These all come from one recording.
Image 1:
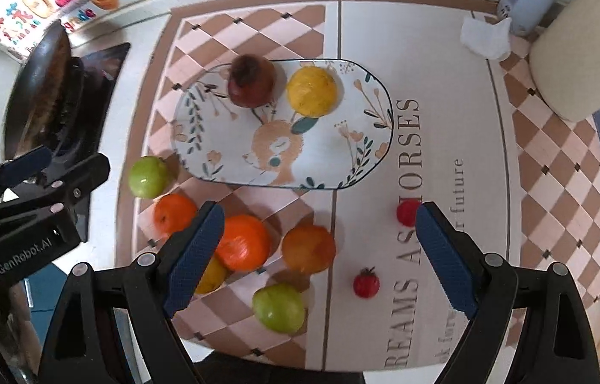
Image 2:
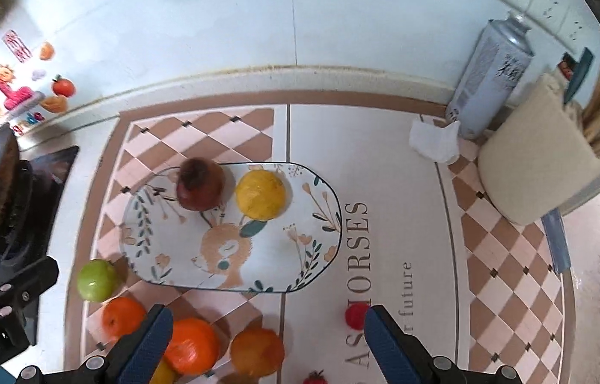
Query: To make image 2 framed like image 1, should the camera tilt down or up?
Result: Down.
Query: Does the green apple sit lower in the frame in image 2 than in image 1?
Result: Yes.
